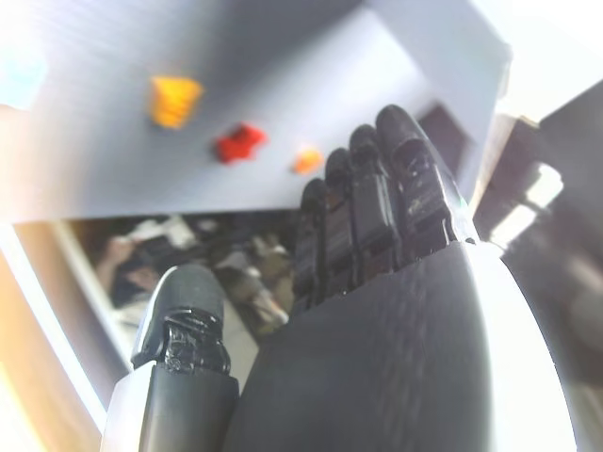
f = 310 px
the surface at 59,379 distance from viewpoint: 16.6 in
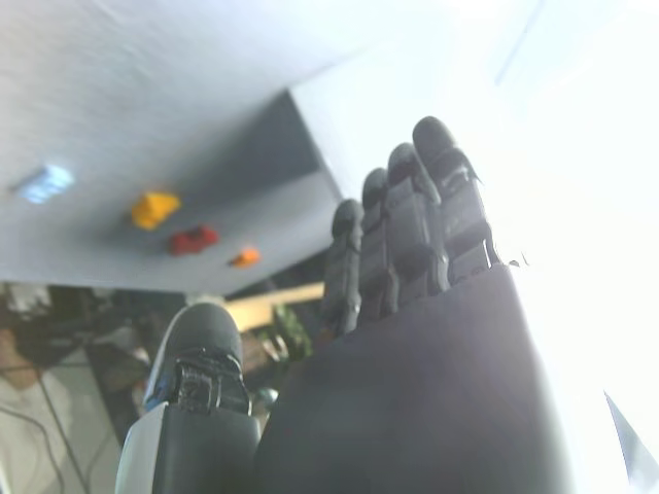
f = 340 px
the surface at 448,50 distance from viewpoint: 10.7 in
